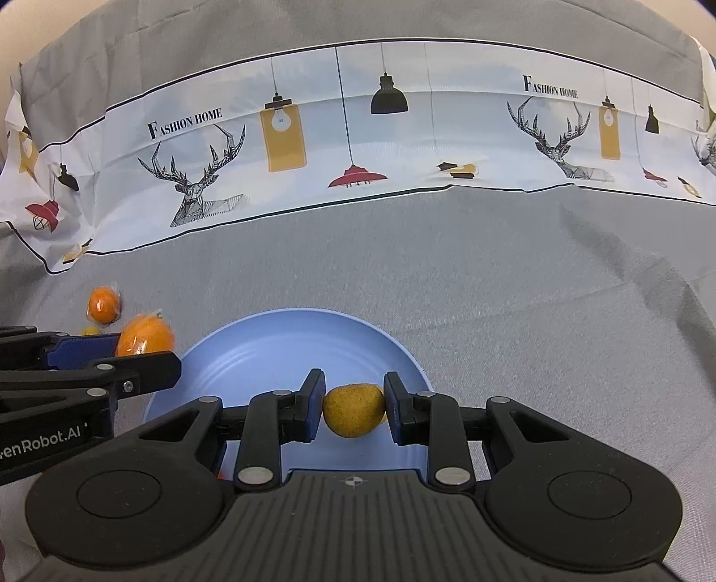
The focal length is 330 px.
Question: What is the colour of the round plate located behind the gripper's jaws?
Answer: The round plate is light blue.

Question: What is the distance between the camera and the blue plate at 278,345? Reply in plain English.
Answer: I'd estimate 251 millimetres.

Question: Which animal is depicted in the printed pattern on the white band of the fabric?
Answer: The printed pattern depicts a stag with large antlers.

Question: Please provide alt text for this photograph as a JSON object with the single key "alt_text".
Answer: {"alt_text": "A black robotic gripper holds a small round fruit in front of a plate on a grey cloth, with a second robotic arm visible at the left."}

